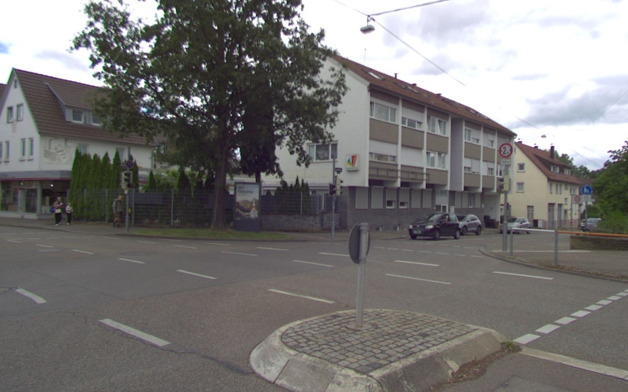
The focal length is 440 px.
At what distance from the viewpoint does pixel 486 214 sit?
5158cm

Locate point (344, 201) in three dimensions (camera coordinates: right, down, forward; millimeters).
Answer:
(2184, 417, 30898)

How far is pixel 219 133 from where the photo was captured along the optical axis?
71.1 ft

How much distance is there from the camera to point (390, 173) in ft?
105

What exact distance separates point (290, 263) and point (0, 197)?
36.3 metres

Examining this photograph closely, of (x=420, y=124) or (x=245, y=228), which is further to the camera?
(x=420, y=124)

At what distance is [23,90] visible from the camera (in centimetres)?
3564

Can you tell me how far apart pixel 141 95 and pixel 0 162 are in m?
23.3

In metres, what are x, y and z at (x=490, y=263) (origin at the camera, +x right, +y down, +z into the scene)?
(5.44, 2.02, 13.33)

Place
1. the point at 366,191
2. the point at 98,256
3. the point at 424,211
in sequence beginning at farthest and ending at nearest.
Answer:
the point at 424,211 > the point at 366,191 > the point at 98,256

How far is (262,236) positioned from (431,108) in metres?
20.7

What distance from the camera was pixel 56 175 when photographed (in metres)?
30.7

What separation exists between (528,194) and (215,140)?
164 feet

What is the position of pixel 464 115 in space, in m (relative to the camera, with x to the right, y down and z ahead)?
(14.59, -7.55, 41.68)

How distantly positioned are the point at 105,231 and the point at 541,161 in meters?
57.6

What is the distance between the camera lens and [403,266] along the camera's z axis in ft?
38.8

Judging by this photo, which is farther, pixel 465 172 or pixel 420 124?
pixel 465 172

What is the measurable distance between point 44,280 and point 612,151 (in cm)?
2612

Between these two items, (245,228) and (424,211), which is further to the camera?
(424,211)

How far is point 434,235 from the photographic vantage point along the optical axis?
2341 cm

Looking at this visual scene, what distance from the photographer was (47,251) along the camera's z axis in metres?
14.2

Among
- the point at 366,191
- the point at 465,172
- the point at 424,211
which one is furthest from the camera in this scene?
the point at 465,172

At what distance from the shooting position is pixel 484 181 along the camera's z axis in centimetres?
4423
